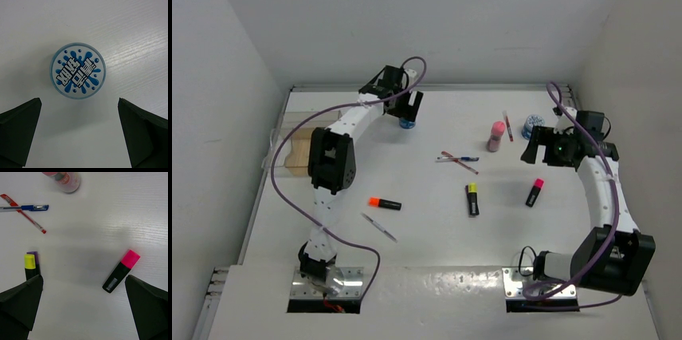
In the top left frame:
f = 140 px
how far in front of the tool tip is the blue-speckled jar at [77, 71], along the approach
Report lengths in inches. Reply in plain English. Measured along the approach axis, the fingertips are short of the blue-speckled jar at [77, 71] by 1.1 in.
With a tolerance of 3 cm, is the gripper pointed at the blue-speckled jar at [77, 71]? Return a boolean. true
